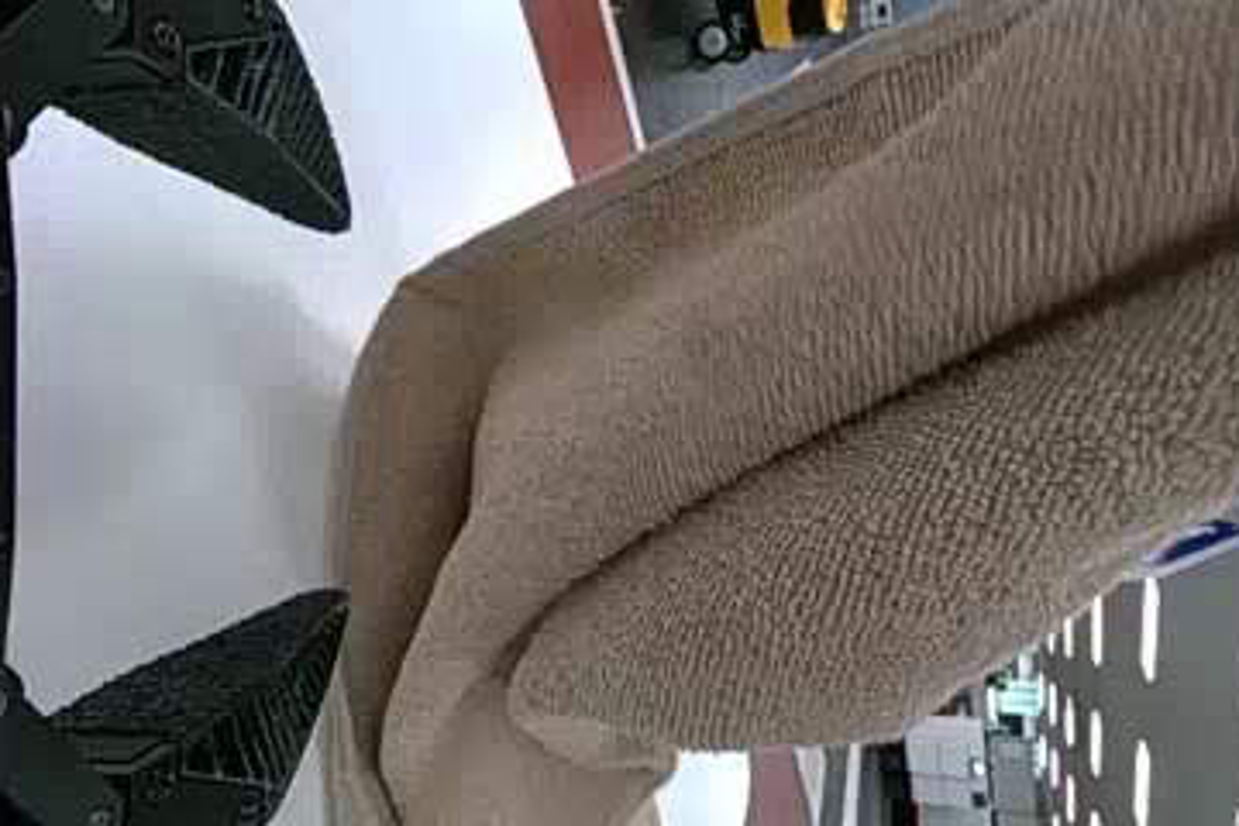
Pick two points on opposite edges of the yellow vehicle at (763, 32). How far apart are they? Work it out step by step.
Actual size ≈ 69.9 cm
Edges: (696, 32), (841, 32)
Size in pixels = 841 - 696 = 145 px
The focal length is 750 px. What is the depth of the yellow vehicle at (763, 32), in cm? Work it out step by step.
Distance from the camera = focal length * actual size / size in pixels = 750 * 69.9 / 145 = 361.6 cm
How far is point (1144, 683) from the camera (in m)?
6.667
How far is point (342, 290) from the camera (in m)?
0.318
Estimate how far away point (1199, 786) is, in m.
5.591
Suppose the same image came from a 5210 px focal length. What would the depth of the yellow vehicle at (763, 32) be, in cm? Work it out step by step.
Distance from the camera = focal length * actual size / size in pixels = 5210 * 69.9 / 145 = 2511.6 cm
